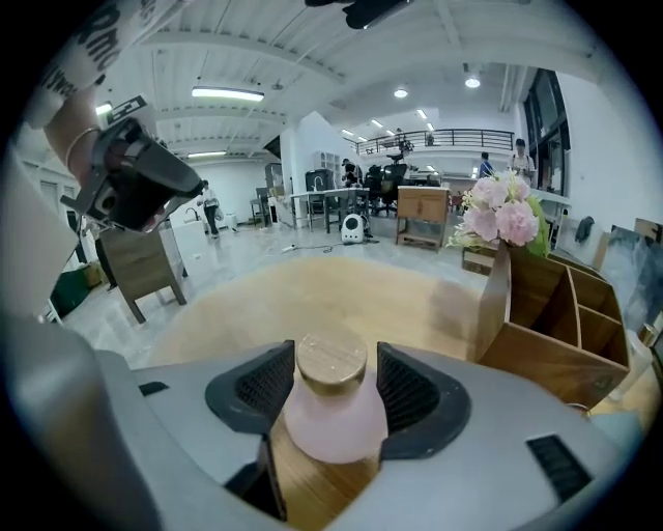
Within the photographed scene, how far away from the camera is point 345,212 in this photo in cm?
274.1

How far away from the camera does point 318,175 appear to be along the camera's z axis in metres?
3.25

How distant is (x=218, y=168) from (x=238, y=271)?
551.5 cm

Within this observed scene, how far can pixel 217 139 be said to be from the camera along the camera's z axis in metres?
3.20

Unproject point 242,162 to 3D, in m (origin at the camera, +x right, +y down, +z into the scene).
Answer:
(-3.464, -3.892, 4.743)

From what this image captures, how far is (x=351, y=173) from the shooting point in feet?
13.30

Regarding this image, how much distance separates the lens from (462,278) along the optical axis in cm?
114.8

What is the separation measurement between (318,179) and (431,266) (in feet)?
9.71

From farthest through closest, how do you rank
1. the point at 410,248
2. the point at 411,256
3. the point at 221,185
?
the point at 221,185 → the point at 410,248 → the point at 411,256

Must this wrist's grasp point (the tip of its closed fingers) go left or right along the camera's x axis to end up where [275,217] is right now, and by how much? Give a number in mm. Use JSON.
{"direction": "left", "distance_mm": 1533}

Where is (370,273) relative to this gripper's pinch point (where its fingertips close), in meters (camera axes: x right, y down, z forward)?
(0.086, -0.036, 0.234)

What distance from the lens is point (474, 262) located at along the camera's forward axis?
3.966 ft

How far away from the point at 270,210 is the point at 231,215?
2.63m

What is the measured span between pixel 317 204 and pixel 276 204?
3.351 feet

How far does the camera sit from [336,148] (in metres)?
4.60

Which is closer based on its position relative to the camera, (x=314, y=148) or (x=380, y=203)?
(x=380, y=203)

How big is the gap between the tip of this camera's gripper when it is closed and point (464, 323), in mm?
225

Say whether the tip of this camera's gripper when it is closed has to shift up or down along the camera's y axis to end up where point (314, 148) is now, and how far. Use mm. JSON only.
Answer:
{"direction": "up", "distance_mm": 3524}

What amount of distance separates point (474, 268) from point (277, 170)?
18.491ft

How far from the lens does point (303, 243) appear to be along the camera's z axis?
240.8 centimetres

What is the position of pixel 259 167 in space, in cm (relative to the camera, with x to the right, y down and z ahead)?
(-295.2, -384.2, 517.1)

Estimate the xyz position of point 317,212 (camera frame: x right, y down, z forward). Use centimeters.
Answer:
(-42.0, -129.4, 364.3)

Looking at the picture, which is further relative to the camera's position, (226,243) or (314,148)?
(314,148)

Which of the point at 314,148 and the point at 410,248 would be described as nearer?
the point at 410,248

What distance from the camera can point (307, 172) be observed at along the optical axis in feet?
11.25

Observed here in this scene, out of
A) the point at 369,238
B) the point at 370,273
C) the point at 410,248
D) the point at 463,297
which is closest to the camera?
the point at 463,297

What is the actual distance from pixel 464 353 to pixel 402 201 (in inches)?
78.25
